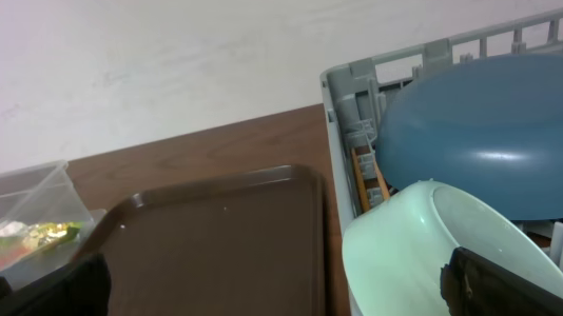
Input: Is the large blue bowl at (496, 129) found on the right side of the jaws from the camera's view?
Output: yes
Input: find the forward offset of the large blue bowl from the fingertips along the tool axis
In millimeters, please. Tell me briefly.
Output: That'd be 148 mm.
